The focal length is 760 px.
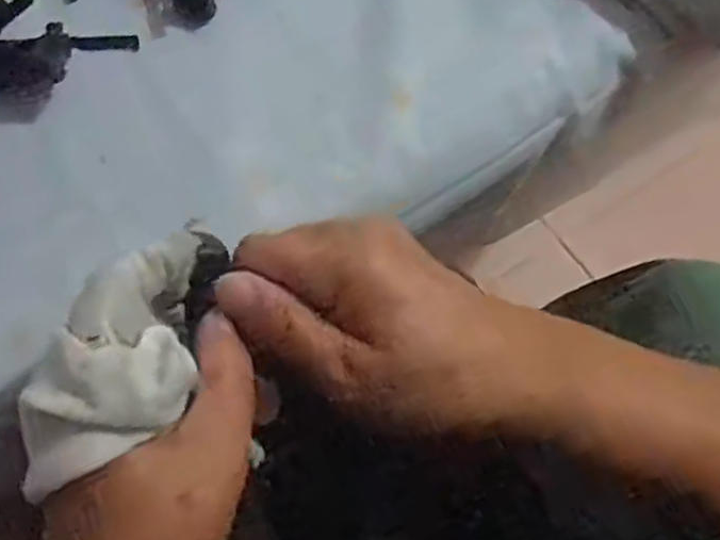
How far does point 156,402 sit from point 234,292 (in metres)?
0.055

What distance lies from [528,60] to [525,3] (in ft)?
0.121

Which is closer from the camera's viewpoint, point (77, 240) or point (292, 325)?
point (292, 325)

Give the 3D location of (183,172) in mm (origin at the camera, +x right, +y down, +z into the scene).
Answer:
(-87, -49, 361)

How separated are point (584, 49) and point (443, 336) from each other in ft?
0.733

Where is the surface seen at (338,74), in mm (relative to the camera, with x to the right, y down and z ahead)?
(-13, -103, 391)

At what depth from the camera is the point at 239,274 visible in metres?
0.262

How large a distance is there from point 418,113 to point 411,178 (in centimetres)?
3.4

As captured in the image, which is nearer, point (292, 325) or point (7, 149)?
point (292, 325)

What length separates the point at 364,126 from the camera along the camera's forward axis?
1.252 feet

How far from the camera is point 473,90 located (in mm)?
397

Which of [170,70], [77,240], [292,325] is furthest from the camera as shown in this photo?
[170,70]

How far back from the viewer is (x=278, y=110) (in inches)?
14.92

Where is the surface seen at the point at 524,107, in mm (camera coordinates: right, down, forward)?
(81, -85, 405)

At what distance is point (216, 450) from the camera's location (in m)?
0.247

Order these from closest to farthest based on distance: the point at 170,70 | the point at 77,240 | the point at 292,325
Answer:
the point at 292,325 → the point at 77,240 → the point at 170,70

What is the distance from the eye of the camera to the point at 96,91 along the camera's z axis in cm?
36.8

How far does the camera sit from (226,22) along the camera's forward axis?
0.391m

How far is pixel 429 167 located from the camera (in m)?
0.387

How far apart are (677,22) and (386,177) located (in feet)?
0.598

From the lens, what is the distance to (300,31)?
0.397 metres

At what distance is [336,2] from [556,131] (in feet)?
0.450

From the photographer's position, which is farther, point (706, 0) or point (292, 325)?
point (706, 0)
